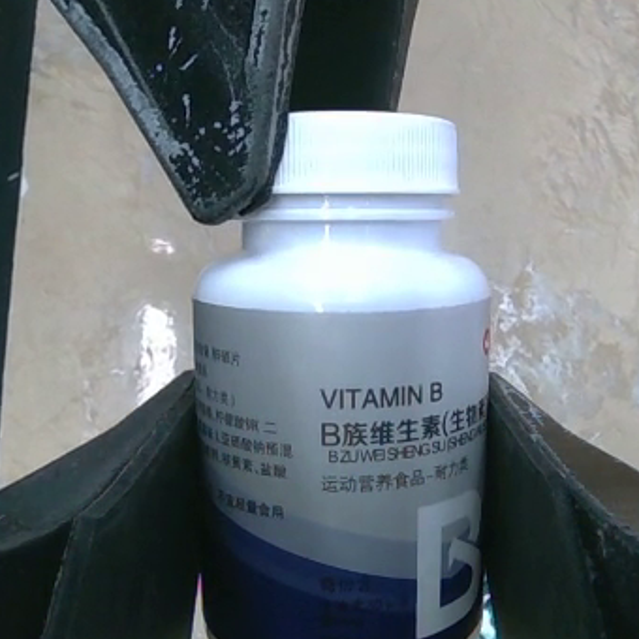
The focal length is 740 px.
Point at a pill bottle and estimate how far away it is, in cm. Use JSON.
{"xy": [342, 335], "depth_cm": 10.1}
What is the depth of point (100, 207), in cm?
39.6
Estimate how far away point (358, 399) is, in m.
0.103
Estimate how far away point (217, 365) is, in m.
0.110
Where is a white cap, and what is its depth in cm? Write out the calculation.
Location: (339, 151)
Endpoints: (284, 153), (455, 151)
Span in the image = sqrt((455 - 284)^2 + (153 - 151)^2) = 171 px
Physical span: about 2.6 cm
Distance = focal length * physical span / span in the image = 740 * 2.6 / 171 = 11.3 cm
